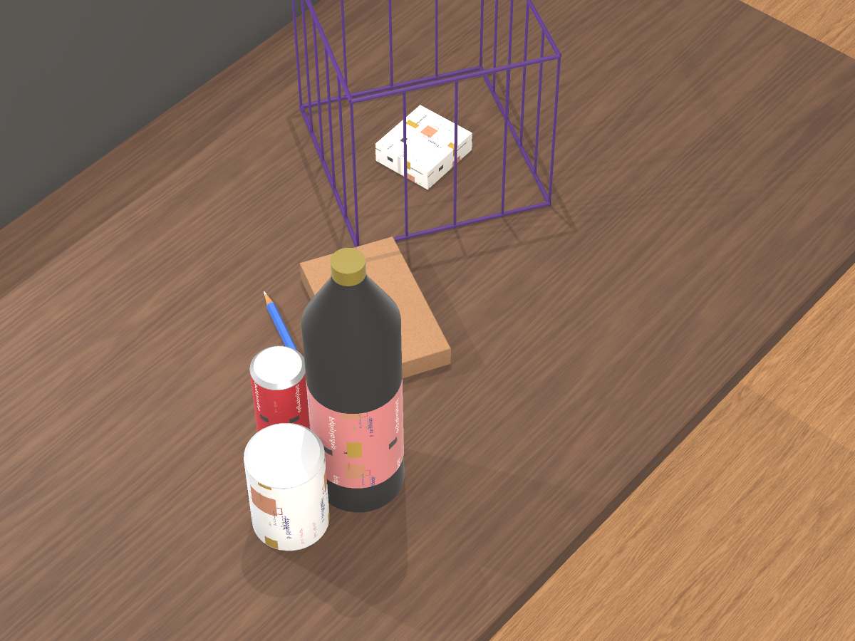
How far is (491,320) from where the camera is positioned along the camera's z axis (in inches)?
75.62

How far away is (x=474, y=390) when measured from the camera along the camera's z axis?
1860mm

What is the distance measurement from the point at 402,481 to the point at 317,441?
0.134 m

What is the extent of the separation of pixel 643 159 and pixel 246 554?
0.674 metres

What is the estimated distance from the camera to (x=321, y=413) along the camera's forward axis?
1662 mm

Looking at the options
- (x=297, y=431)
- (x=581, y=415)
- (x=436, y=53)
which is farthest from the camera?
(x=436, y=53)

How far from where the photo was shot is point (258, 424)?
175.7cm

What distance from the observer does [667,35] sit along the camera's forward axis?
2214mm

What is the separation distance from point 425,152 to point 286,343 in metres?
0.298

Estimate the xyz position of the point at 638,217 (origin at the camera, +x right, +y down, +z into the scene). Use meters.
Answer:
(0.232, -0.113, 2.017)

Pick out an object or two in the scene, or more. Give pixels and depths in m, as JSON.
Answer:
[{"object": "bottle", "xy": [355, 384], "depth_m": 1.613}, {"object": "can", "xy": [287, 486], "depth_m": 1.652}]

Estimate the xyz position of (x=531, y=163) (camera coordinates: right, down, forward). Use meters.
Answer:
(0.117, -0.177, 2.065)

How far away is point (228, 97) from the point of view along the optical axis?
2.146 metres

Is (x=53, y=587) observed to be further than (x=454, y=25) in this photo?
No

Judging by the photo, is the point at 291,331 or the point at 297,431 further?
the point at 291,331

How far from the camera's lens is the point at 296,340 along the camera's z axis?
1904 mm

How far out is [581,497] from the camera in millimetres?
1773

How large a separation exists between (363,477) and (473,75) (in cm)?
42.7
